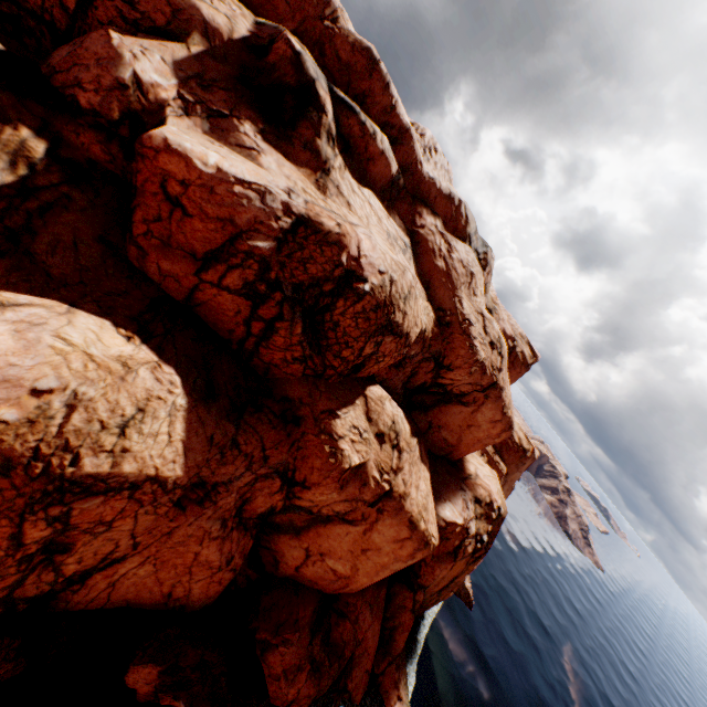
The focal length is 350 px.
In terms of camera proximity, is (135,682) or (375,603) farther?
(375,603)

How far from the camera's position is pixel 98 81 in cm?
1562

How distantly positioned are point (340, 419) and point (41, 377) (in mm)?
13815

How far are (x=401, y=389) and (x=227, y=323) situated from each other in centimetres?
1556

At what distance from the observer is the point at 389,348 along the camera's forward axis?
73.4ft

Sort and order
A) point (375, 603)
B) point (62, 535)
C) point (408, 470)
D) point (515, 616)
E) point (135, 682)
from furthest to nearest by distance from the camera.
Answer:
point (515, 616) > point (375, 603) > point (408, 470) > point (135, 682) > point (62, 535)

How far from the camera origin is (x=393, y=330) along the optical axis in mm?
21328

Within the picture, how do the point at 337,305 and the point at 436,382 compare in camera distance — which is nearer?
the point at 337,305

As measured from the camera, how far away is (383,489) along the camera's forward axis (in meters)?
22.5

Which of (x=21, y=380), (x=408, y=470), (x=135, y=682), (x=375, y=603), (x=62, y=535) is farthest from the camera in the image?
(x=375, y=603)

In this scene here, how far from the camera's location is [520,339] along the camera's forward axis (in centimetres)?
4159

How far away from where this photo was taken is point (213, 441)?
15.7 m

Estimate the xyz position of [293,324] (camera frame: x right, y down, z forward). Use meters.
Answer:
(-3.06, -1.49, 17.95)

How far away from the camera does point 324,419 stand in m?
20.5

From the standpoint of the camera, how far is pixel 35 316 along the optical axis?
11727mm

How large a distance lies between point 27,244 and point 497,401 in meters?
34.5

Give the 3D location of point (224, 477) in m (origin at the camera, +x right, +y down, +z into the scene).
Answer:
(-6.38, 6.16, 17.53)

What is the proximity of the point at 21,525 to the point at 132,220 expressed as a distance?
41.5ft

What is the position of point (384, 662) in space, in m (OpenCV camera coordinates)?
(2.67, 26.20, 30.00)

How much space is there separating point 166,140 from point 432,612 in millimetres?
51853

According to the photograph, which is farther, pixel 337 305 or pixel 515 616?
pixel 515 616

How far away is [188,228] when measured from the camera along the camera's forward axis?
53.6ft

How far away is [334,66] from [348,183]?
10.1 meters
